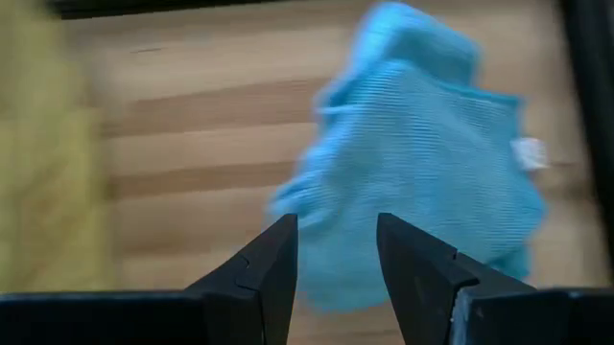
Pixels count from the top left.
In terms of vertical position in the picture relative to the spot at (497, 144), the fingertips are further down.
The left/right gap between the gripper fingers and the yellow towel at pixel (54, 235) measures 16.0 cm left.
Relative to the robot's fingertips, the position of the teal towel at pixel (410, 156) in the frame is higher.
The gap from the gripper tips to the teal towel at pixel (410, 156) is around 9.7 cm.
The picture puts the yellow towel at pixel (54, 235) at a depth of 17.8 cm.
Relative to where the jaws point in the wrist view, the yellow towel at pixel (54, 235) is 4.0 cm down.
